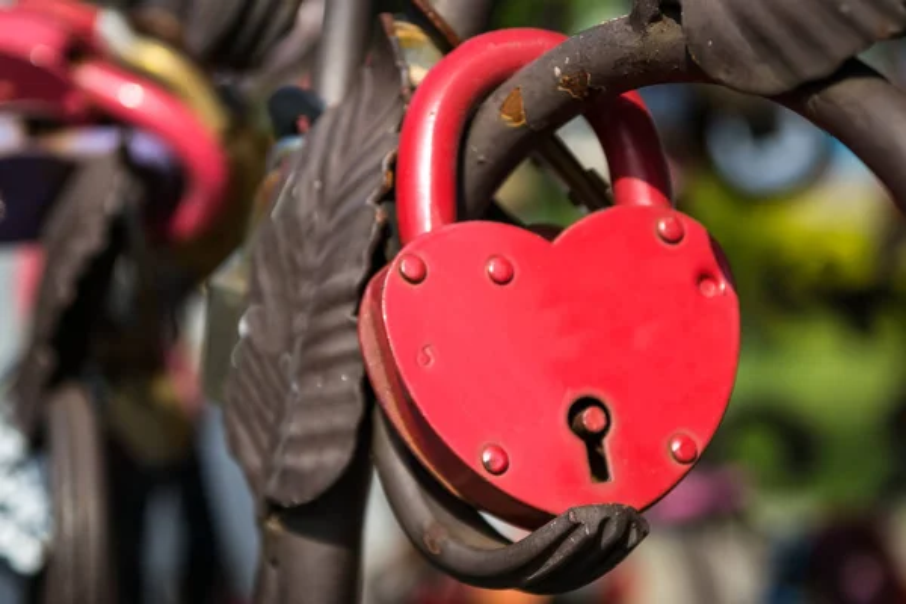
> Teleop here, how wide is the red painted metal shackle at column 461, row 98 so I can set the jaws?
0.04 metres
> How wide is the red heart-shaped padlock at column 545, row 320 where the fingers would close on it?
0.06 metres
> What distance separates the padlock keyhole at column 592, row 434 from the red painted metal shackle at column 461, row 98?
0.07 metres
